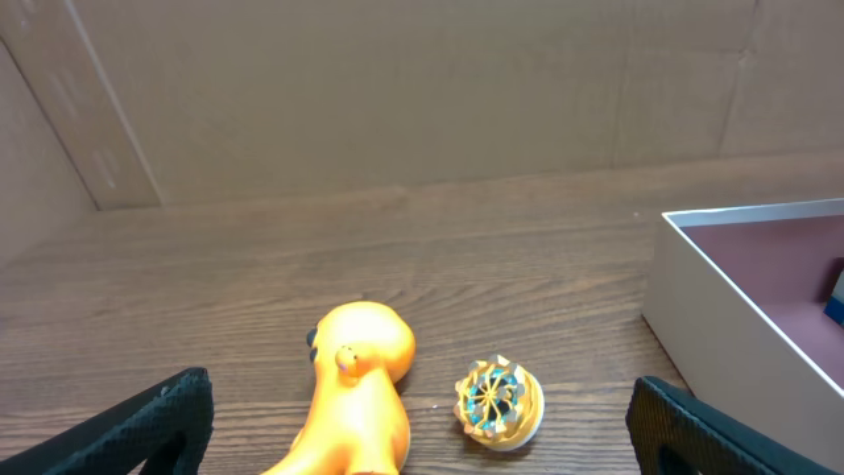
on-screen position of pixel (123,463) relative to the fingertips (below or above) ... below
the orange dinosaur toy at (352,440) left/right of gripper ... left
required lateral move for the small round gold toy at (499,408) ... right
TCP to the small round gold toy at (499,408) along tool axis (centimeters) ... 11
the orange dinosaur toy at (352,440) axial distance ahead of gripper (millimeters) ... 69
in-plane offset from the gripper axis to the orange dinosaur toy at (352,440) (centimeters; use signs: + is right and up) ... [-3, -10]
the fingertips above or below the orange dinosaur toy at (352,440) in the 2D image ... above
